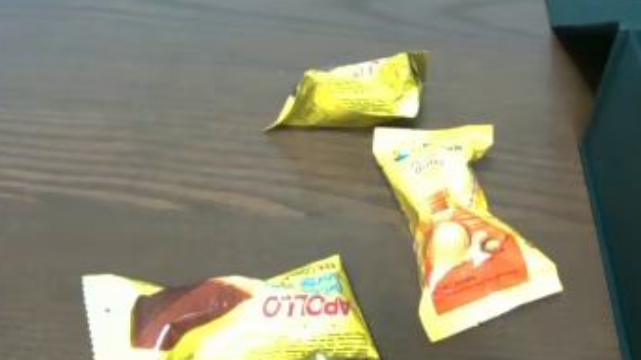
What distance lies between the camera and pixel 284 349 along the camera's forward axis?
24.3cm

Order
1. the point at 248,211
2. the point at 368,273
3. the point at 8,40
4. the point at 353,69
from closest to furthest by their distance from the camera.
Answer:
the point at 368,273
the point at 248,211
the point at 353,69
the point at 8,40

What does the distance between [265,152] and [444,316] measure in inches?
6.06

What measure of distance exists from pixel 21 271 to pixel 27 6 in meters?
0.285

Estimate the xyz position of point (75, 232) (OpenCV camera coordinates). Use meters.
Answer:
(-0.121, 0.027, 0.319)

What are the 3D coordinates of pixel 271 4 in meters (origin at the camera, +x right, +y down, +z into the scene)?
(-0.037, -0.139, 0.511)

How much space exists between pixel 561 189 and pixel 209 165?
0.201 metres

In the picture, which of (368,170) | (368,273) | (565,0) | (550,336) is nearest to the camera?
(550,336)

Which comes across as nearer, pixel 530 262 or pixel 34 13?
pixel 530 262

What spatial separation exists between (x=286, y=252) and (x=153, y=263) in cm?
6.3

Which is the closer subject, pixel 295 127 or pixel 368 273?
pixel 368 273

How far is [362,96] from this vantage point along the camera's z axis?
364mm

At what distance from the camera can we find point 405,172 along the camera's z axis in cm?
30.8

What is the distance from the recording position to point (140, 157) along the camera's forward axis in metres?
0.364

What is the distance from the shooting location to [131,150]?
0.368m

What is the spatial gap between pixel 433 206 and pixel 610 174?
9.9 centimetres

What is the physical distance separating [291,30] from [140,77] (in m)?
0.117

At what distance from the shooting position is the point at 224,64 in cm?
44.0

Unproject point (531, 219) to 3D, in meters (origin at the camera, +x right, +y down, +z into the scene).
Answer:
(0.114, 0.021, 0.316)

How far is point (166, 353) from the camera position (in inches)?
9.21

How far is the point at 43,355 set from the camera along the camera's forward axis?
264 mm

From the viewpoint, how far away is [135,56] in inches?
17.71

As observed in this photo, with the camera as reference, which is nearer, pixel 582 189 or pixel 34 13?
pixel 582 189
